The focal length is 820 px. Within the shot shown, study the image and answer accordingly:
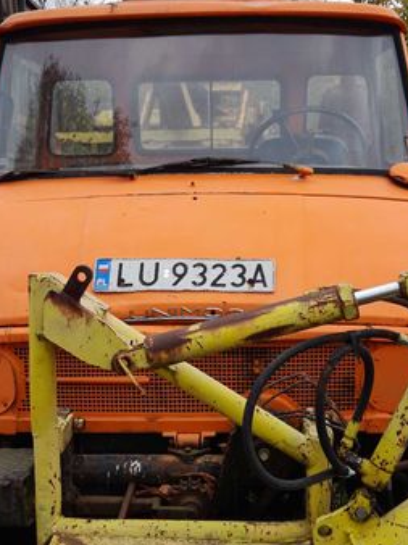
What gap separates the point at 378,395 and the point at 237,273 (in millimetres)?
601

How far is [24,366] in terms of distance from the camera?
2.67m

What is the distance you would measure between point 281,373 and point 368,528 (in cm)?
57

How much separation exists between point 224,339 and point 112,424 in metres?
0.68

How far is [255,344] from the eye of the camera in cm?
249

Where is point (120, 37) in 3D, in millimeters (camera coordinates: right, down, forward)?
(-370, -1035, 3661)

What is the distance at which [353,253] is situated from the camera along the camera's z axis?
2.79m

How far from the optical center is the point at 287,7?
3.54m

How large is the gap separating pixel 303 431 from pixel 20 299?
39.9 inches

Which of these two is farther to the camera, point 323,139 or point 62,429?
point 323,139

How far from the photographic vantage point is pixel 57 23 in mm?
3658

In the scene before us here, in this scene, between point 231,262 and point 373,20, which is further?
point 373,20

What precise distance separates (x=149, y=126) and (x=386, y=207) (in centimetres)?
115

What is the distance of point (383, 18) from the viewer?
3.58 m

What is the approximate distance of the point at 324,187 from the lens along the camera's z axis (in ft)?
10.4

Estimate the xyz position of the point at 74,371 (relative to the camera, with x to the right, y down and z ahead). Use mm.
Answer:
(-424, 327, 2701)

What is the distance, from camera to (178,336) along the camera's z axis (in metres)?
2.23

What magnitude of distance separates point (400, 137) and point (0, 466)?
7.07 ft

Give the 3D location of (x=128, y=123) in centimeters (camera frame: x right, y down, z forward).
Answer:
(-33, -65, 362)

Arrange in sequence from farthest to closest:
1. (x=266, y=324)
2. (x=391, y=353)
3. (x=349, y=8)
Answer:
(x=349, y=8)
(x=391, y=353)
(x=266, y=324)

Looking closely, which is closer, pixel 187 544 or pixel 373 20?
pixel 187 544

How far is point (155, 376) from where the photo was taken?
2682 mm

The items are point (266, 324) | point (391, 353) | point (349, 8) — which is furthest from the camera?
point (349, 8)
